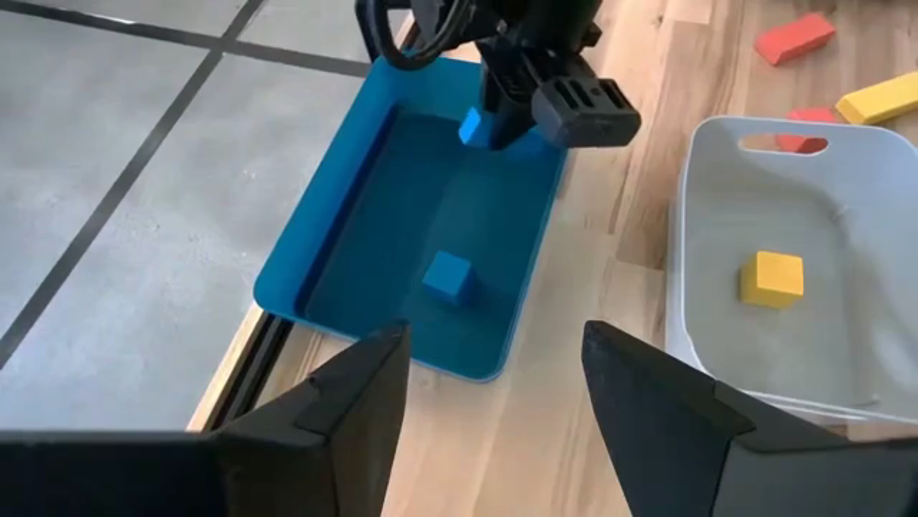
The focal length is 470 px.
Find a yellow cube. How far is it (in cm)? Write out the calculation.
Pixel: (772, 270)
Edge pixels: (771, 252), (771, 308)
Size in the image = 308 - 252 = 56 px
True size: about 4.1 cm
Depth = focal length * true size / size in the image = 470 * 4.1 / 56 = 34.4 cm
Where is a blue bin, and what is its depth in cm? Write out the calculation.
Pixel: (412, 196)
Edge pixels: (317, 170), (538, 244)
Size in the image = sqrt((538 - 317)^2 + (244 - 170)^2) = 233 px
True size: about 19.0 cm
Depth = focal length * true size / size in the image = 470 * 19.0 / 233 = 38.3 cm
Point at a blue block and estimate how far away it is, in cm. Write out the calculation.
Pixel: (451, 275)
Edge pixels: (442, 299), (459, 258)
Size in the image = sqrt((459 - 442)^2 + (299 - 258)^2) = 44 px
True size: about 3.4 cm
Depth = focal length * true size / size in the image = 470 * 3.4 / 44 = 36.3 cm
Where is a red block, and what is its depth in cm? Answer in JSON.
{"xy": [795, 38], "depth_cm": 43.4}
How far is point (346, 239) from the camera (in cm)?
40.9
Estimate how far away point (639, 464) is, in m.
0.081
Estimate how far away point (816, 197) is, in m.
0.365
